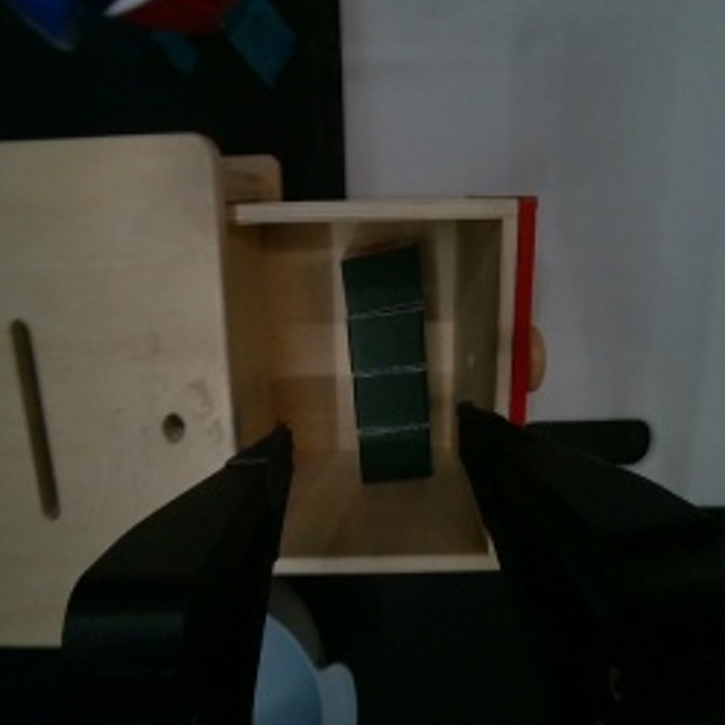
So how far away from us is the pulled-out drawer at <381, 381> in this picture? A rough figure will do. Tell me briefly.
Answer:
The pulled-out drawer at <381, 381> sits about 8 inches away.
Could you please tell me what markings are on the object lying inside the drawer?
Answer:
It has three thin, light lines running across it.
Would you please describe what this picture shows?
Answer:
Two black gripper fingers are positioned over an open wooden drawer holding a long, dark object, with a pale wooden surface to the left and a light blue item below.
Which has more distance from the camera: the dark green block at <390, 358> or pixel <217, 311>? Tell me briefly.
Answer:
It's the dark green block at <390, 358>.
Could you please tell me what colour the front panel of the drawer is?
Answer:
The front panel of the drawer is red.
